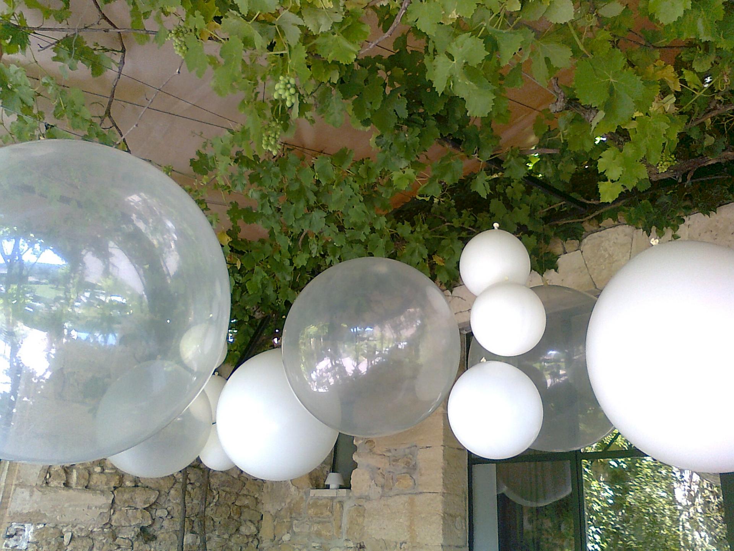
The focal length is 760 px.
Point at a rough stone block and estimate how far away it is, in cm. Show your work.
Pixel: (61, 506)
Edges: (8, 504), (110, 508)
Span in the image = sqrt((110 - 8)^2 + (508 - 504)^2) = 102 px
Actual span: about 58.4 cm
Depth = focal length * actual span / span in the image = 760 * 58.4 / 102 = 435.1 cm
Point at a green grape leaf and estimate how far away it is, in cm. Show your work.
Pixel: (475, 92)
Edges: (464, 70), (486, 114)
Span in the image = sqrt((486 - 464)^2 + (114 - 70)^2) = 49 px
Actual span: about 14.0 cm
Depth = focal length * actual span / span in the image = 760 * 14.0 / 49 = 217.1 cm
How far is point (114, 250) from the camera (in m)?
1.615
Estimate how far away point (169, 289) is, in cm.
167.3
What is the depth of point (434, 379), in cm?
226.9
